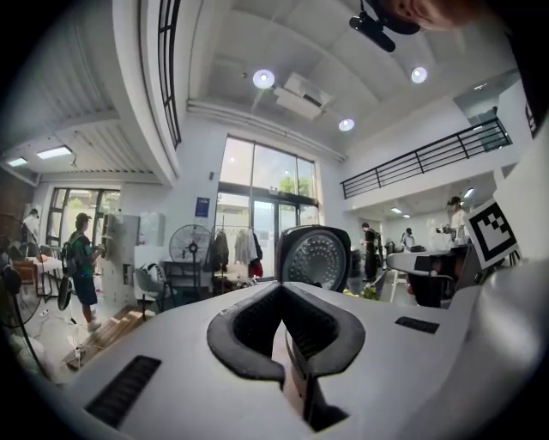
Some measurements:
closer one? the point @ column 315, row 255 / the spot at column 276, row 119 The point @ column 315, row 255.
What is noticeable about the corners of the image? They are dark from vignetting.
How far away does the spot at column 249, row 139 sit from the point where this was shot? 12.5 feet.
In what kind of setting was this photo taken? A spacious, high-ceilinged indoor workspace.
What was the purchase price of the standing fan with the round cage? The photo cannot show that.
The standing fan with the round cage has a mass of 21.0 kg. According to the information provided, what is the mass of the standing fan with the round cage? The standing fan has a mass of 21.0 kg.
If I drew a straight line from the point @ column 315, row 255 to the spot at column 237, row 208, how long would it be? 10.7 feet.
